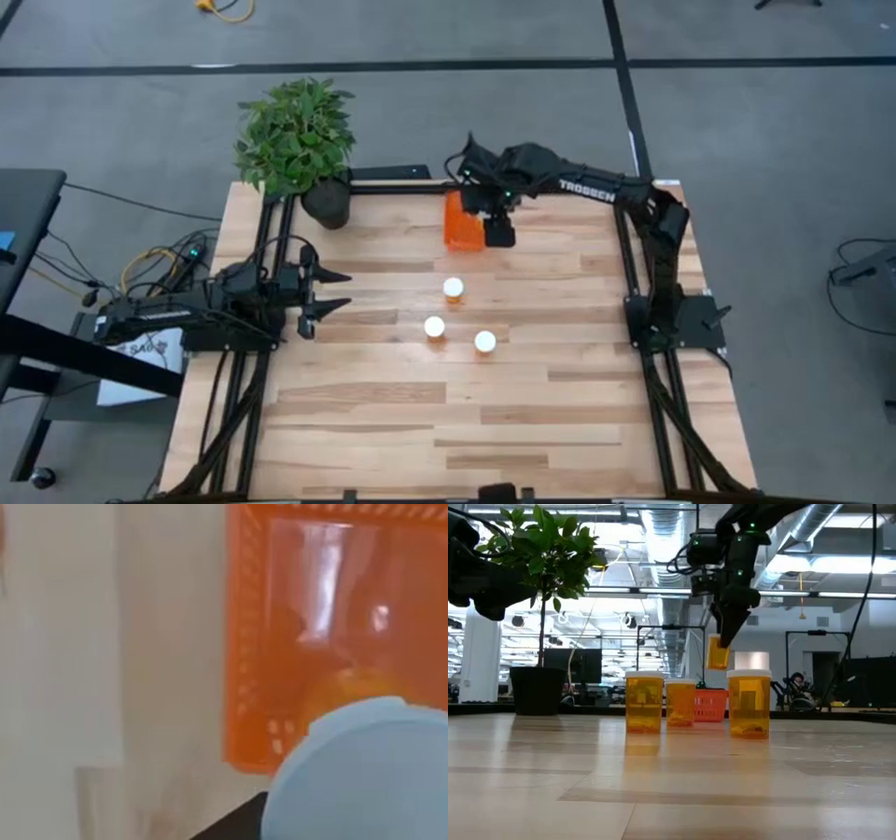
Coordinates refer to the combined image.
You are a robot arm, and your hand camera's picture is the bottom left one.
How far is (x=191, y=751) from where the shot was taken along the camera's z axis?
244mm

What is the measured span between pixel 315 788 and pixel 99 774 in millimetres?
169

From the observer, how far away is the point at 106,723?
0.801 feet

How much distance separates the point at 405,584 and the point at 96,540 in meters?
0.131

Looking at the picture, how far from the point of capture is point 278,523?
0.235m

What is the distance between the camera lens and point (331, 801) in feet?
0.306

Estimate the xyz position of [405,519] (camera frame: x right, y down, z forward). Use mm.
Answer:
(78, -66, 227)

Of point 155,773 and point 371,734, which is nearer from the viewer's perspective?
point 371,734

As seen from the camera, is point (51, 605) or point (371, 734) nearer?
point (371, 734)

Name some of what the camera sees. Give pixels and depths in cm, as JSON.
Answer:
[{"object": "white cap", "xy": [397, 829], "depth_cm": 9.2}]

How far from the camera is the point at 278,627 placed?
0.237 metres

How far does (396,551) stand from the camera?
9.21 inches

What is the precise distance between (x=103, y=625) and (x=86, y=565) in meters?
0.025

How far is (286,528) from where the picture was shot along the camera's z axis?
9.25 inches

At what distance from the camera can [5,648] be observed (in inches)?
9.59

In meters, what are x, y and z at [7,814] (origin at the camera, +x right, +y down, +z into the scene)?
(-0.090, 0.061, 0.248)

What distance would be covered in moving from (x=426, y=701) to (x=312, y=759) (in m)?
0.164
